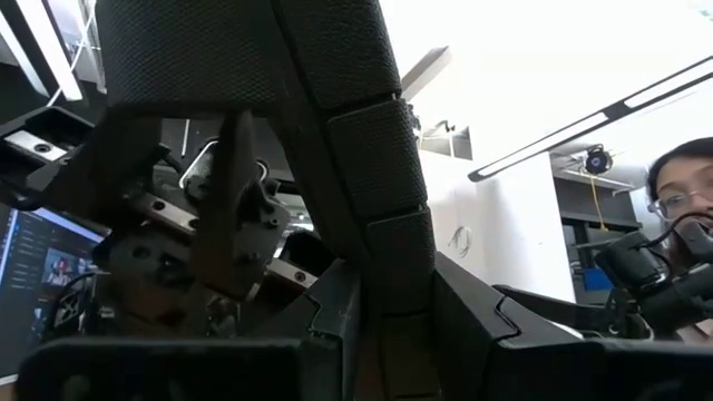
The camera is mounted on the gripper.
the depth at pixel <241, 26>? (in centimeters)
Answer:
I'd say 7.8 centimeters.
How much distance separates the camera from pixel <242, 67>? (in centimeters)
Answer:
Roughly 7.9 centimeters.
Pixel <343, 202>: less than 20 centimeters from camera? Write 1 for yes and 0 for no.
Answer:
1
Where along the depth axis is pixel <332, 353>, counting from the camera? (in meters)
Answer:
The camera is 0.057 meters from pixel <332, 353>.
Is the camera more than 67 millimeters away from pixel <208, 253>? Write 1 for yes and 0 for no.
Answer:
1
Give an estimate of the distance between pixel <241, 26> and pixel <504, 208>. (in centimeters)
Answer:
404.1 centimeters or so.
